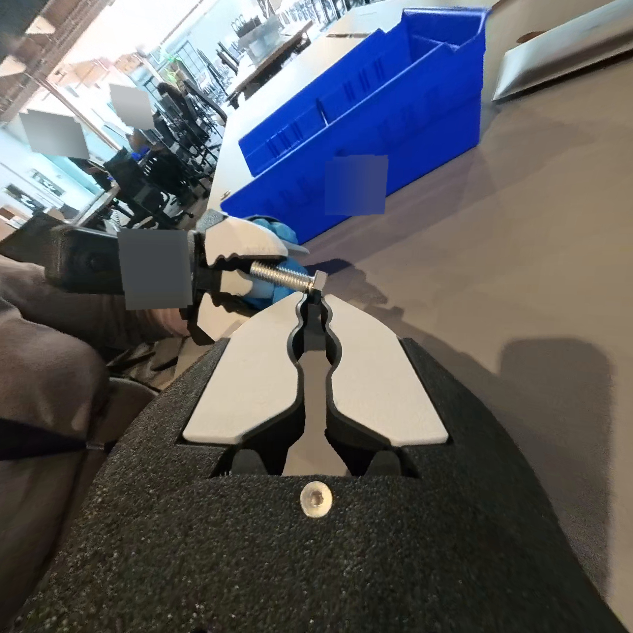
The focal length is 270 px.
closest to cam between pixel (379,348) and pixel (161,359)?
Pixel (379,348)
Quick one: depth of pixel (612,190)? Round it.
Approximately 19 cm
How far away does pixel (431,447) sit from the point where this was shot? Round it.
Approximately 6 cm
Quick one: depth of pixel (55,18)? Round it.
Approximately 391 cm
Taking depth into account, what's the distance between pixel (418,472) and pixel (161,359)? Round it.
Approximately 55 cm
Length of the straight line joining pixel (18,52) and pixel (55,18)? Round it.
Approximately 74 cm
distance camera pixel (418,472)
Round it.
Approximately 6 cm
